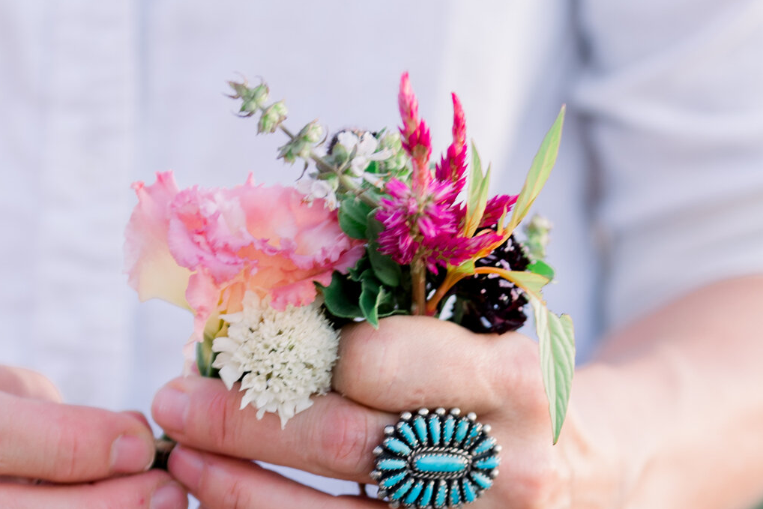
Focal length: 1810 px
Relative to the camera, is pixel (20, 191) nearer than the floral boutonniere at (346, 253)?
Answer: No
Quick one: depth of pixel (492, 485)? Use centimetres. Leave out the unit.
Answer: 38.7
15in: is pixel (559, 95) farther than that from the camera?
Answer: Yes
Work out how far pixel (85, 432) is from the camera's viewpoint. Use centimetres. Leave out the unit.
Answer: 39.0
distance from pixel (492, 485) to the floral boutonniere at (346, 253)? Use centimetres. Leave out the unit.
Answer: 5.8
